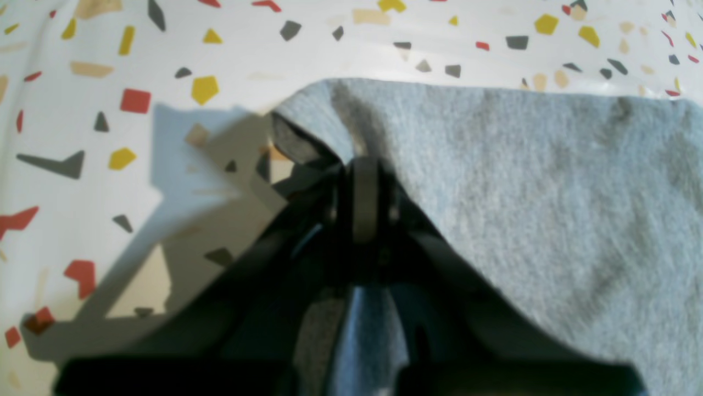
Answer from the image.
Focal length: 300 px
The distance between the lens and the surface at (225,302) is 5.9 centimetres.
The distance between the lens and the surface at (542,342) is 5.3 centimetres.
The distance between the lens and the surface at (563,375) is 4.0 centimetres.
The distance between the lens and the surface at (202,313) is 5.7 centimetres.
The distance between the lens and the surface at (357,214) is 9.7 centimetres.
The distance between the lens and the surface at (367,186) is 9.8 centimetres.
